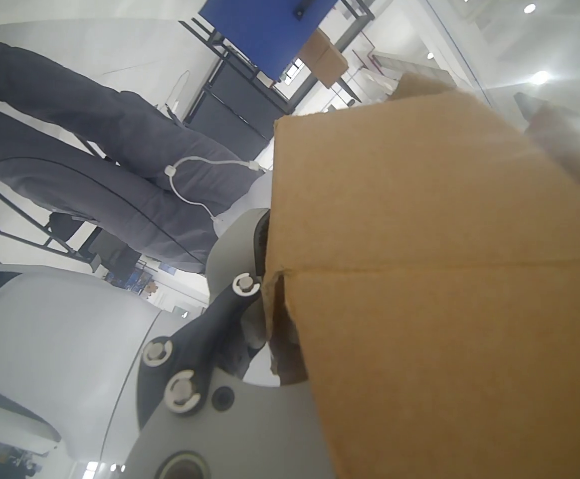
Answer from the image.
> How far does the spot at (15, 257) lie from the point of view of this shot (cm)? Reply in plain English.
Somewhere near 120.0cm.
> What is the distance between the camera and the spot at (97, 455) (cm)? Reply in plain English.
About 26.0cm.
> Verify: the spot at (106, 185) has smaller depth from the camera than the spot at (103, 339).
No
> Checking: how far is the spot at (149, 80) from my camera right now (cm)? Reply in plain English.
Approximately 202.5cm.
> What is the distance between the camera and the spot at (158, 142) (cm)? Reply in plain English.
I'd say 66.4cm.
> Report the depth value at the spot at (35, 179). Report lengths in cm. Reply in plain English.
Maybe 55.6cm.
